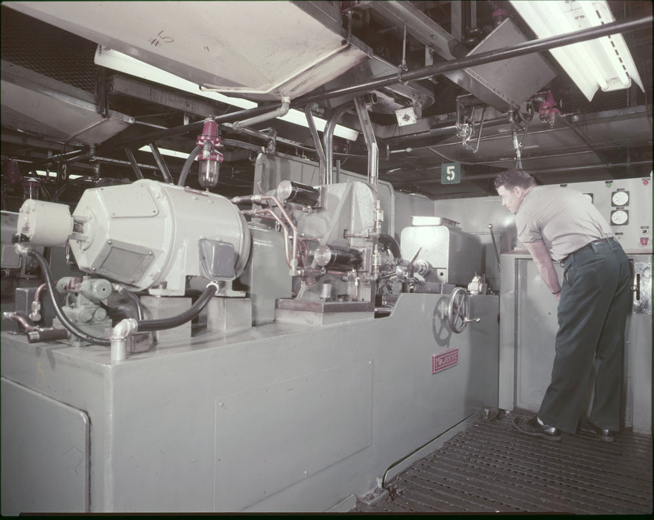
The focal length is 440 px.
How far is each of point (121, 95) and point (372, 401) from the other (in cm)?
212

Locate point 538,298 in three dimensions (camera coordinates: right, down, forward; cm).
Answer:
(127, 23, 263)

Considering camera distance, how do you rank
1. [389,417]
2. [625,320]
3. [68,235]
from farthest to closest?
[625,320] → [389,417] → [68,235]

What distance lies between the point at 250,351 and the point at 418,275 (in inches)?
57.2

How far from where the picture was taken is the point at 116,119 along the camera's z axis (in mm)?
2465

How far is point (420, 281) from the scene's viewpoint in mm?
2334

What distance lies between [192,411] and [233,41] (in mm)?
1158

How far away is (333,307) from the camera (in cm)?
157

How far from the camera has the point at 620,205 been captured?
2816 mm

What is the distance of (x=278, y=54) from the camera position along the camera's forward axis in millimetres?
1549

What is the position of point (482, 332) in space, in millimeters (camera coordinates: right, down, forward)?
(882, 411, 2490)

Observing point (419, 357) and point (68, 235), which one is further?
point (419, 357)

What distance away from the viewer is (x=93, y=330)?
1.23 metres

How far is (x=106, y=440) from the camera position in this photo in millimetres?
907

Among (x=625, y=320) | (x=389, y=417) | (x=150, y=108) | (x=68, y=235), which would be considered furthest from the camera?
(x=150, y=108)

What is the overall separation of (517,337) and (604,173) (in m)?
3.11

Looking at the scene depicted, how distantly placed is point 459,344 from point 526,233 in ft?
2.14

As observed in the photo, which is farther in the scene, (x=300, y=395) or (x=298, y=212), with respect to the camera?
(x=298, y=212)

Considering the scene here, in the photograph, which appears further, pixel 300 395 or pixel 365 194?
pixel 365 194

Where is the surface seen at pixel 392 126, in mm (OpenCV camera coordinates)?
(514, -1055, 3461)

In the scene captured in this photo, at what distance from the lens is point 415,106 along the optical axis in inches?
92.7

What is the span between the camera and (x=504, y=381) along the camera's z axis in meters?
2.64

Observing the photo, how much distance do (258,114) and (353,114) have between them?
94 centimetres
